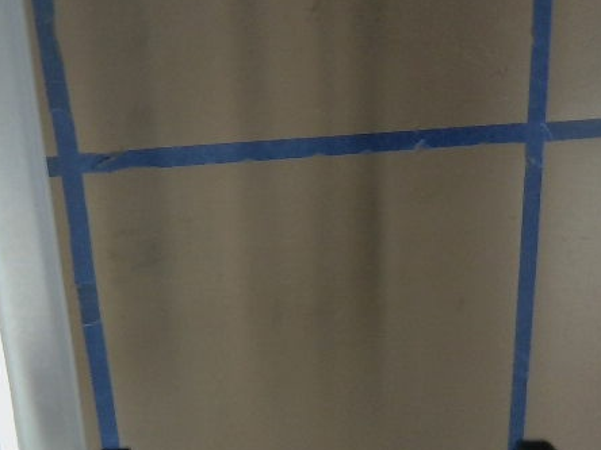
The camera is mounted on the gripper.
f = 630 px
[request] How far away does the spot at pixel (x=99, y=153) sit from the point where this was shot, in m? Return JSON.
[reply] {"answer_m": 0.303}
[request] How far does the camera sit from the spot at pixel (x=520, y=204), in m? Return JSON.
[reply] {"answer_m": 0.344}
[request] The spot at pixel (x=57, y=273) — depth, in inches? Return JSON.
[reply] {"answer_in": 12.4}
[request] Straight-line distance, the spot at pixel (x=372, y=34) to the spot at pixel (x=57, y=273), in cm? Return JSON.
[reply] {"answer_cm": 19.7}
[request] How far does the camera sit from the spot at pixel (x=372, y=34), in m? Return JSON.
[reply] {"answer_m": 0.308}
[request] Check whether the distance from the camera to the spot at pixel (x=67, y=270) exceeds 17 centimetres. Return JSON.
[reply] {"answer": true}
